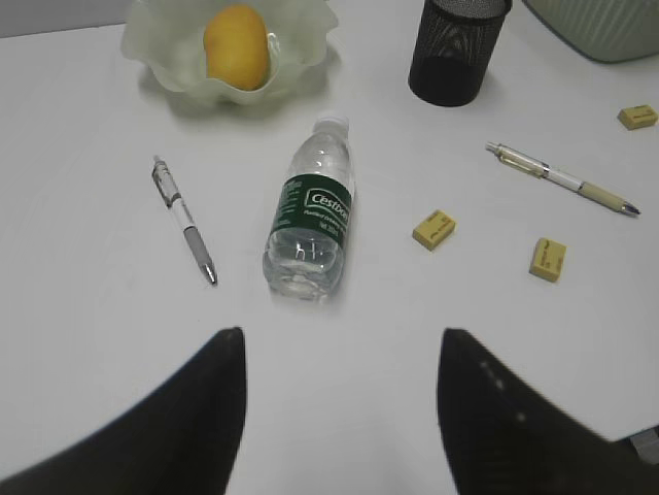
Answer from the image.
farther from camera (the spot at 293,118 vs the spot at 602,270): the spot at 293,118
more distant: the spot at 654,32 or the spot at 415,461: the spot at 654,32
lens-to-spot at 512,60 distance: 23 inches
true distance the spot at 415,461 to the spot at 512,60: 18 inches
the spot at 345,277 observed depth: 16 inches
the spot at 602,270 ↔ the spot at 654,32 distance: 12 inches
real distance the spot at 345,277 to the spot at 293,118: 8 inches
